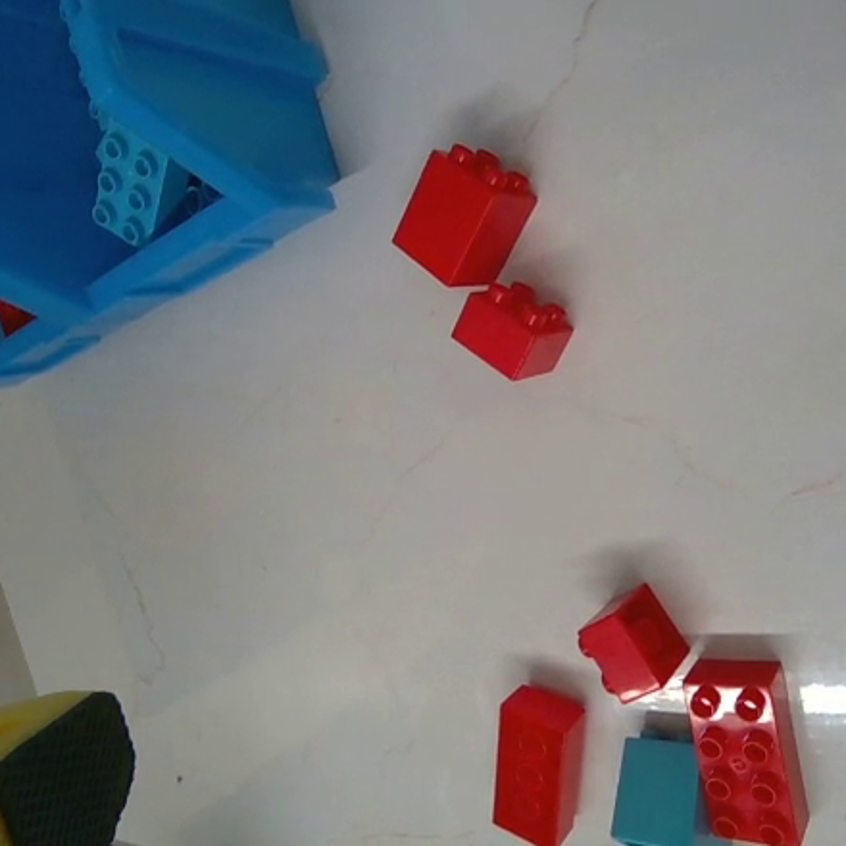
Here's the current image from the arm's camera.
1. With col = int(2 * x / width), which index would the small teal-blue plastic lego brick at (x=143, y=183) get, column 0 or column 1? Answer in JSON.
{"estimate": "column 0"}
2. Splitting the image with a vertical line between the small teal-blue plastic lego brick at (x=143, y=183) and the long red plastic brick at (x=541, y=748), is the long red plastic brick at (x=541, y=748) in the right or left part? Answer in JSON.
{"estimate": "right"}
